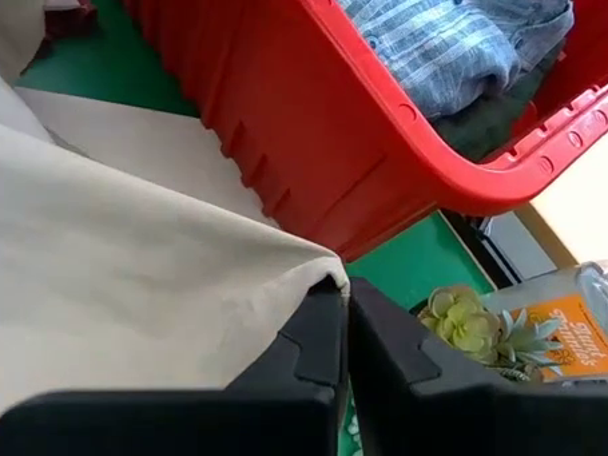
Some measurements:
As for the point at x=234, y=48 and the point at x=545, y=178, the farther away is the point at x=234, y=48.
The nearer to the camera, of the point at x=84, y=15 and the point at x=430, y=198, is the point at x=430, y=198.
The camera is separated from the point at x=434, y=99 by 33 centimetres.
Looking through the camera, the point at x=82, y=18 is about 37 centimetres away.
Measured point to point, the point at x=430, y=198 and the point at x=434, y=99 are 16 centimetres apart.
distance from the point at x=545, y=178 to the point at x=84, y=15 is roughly 38 centimetres
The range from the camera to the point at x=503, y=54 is 34 centimetres.
